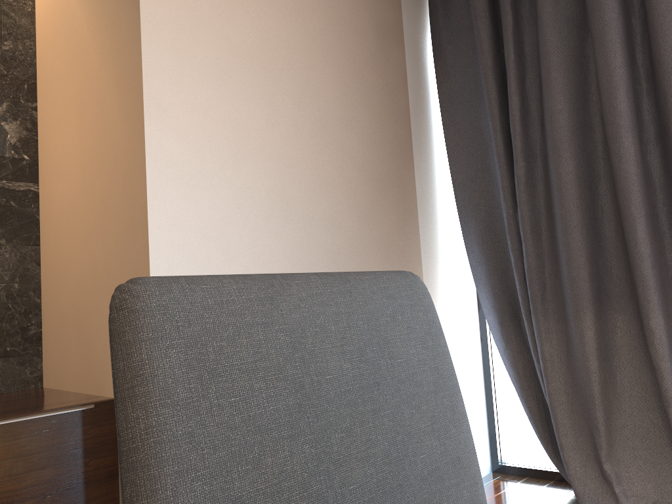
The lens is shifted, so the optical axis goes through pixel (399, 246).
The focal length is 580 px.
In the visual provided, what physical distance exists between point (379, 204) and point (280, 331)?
2015 millimetres

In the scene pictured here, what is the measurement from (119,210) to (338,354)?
151 cm

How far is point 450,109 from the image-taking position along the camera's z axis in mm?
2967

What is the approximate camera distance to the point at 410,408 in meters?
0.59

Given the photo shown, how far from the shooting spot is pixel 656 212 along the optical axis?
2.35 metres

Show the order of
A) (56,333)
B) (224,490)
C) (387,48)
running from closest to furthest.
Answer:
(224,490)
(56,333)
(387,48)

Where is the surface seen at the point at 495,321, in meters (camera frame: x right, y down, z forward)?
(0.47, 0.37, 2.82)

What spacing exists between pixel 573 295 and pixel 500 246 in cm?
56

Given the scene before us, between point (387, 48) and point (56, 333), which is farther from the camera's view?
point (387, 48)

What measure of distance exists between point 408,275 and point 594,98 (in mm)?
2140

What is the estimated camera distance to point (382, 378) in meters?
0.57

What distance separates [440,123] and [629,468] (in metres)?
1.80

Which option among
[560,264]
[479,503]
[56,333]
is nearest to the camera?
[479,503]

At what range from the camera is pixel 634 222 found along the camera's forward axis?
225 centimetres

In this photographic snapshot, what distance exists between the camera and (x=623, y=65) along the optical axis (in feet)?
7.69

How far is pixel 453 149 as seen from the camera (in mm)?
2944

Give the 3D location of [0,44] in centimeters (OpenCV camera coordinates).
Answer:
(-158, -80, 229)

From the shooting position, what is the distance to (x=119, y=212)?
1793 millimetres

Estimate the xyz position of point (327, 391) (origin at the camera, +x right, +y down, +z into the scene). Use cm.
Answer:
(-6, 13, 52)

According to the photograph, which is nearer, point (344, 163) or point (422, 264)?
point (344, 163)

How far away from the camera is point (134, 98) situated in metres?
1.73

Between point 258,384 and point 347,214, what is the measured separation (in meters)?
1.88

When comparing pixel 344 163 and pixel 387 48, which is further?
pixel 387 48
